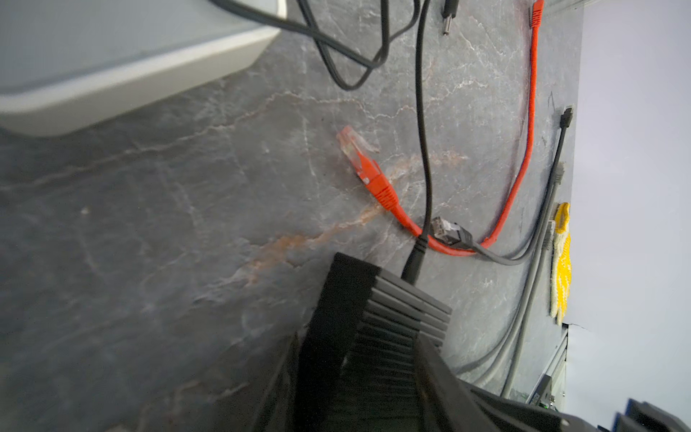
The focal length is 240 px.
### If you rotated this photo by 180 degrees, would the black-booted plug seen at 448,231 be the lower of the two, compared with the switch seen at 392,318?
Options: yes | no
yes

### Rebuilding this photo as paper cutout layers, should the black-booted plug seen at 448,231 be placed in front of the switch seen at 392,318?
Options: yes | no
no

